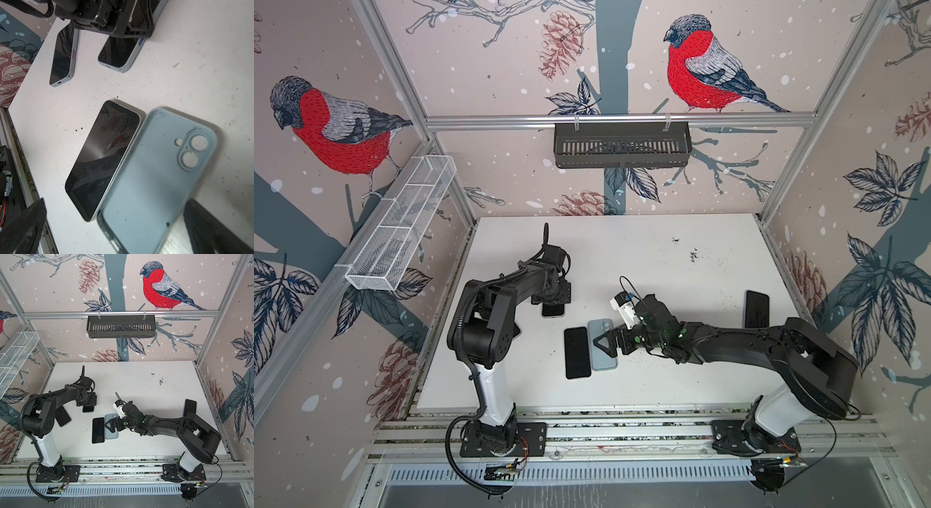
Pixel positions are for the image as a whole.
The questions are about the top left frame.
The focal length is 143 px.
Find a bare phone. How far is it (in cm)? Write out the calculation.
Pixel: (102, 158)
Opposite edges: (74, 205), (125, 107)
Size in pixels = sqrt((125 - 74)**2 + (205 - 107)**2) = 110 px
Actual size ~ 14.6 cm
Depth = focal length * actual size / size in pixels = 143 * 14.6 / 110 = 19.0 cm
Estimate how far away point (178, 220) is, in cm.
13.5
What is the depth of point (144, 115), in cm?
18.2
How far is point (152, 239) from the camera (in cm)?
14.1
